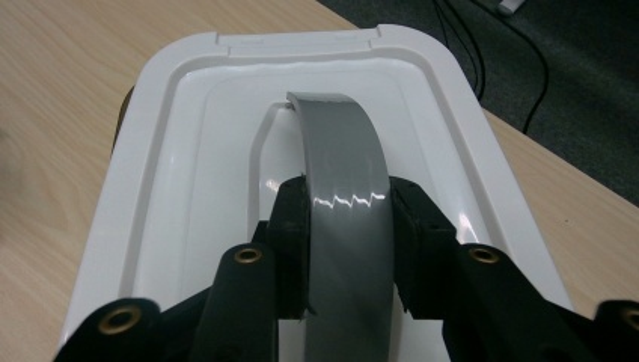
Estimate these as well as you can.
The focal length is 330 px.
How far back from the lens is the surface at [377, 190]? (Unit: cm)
approx. 9.5 cm
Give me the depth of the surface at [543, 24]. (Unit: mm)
approx. 1373 mm
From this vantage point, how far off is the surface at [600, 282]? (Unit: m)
approx. 0.299 m
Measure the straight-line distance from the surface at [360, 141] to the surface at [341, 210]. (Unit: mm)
approx. 32 mm
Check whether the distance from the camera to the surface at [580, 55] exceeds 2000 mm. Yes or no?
no
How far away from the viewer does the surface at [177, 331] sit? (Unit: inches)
approx. 2.5 in
